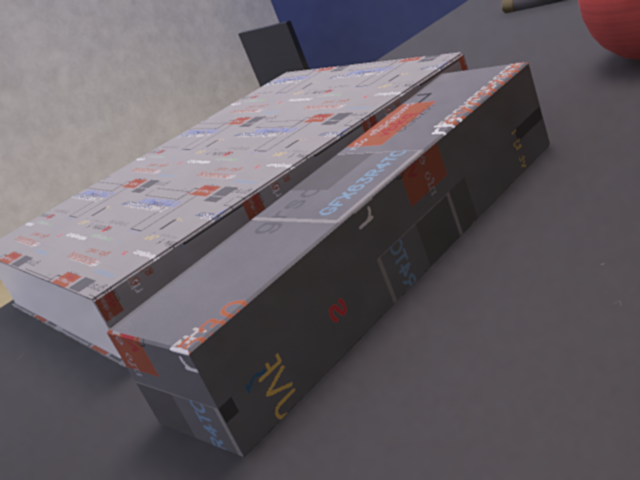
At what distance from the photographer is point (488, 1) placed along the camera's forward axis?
632 millimetres

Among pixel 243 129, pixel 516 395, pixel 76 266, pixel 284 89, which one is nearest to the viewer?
pixel 516 395

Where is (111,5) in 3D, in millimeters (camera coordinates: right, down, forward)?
(-947, -1065, 3474)

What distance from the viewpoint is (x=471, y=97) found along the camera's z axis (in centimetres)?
30.5

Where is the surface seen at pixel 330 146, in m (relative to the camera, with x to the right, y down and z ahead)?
(0.005, -0.042, 0.340)

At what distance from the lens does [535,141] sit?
32.5 cm

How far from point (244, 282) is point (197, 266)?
0.102 ft

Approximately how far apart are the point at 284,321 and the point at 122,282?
8.4 centimetres

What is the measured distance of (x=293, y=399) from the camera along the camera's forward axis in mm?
234

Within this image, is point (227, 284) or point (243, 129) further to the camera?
point (243, 129)

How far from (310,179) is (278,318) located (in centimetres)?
7.8

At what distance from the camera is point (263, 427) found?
226 millimetres

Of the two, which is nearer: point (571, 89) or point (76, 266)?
point (76, 266)

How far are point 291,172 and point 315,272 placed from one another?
9.9 centimetres

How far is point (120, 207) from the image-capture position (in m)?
0.37

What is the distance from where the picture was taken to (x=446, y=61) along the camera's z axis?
0.38 m

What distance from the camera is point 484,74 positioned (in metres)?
0.33

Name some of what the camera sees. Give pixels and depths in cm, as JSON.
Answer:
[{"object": "book", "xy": [195, 194], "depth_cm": 34.4}]
